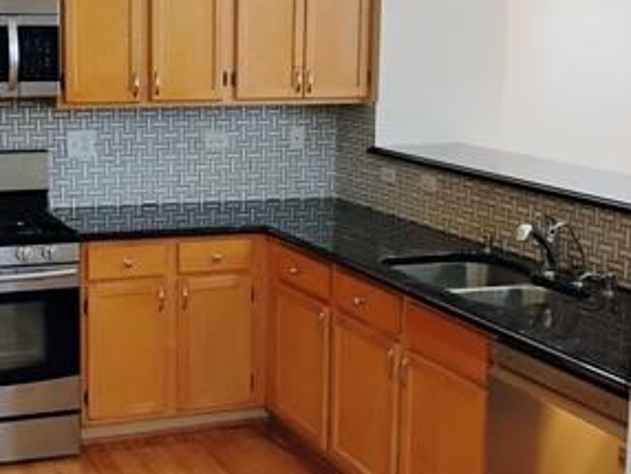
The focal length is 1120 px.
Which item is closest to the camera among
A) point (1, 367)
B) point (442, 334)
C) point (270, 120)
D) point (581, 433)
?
point (581, 433)

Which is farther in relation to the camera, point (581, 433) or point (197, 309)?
point (197, 309)

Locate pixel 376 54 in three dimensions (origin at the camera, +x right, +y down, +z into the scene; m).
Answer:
(0.26, -0.78, 4.83)

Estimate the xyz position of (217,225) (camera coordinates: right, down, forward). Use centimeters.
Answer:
(-40, -4, 452)

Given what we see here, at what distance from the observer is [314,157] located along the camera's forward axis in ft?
17.2

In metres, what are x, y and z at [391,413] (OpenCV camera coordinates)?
(0.24, 0.57, 3.69)

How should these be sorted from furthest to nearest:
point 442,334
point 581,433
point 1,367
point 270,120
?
1. point 270,120
2. point 1,367
3. point 442,334
4. point 581,433

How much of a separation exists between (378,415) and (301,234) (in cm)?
87

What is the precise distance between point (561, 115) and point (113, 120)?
7.22 feet

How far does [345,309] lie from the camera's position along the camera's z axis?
13.0ft

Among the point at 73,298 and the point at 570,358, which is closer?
the point at 570,358

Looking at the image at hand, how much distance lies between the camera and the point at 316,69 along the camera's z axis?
4.78 meters

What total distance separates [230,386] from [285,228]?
71cm

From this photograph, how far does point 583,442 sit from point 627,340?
34cm

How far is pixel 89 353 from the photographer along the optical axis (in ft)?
14.3

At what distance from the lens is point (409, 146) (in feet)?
16.1

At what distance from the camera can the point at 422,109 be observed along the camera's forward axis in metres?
4.95

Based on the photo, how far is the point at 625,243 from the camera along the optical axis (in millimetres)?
3475

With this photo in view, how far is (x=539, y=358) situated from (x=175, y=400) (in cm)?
200

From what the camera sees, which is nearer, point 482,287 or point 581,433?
point 581,433

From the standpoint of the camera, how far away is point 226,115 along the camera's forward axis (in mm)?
5038

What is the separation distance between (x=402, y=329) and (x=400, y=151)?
139 cm

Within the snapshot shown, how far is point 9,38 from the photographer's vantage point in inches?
164
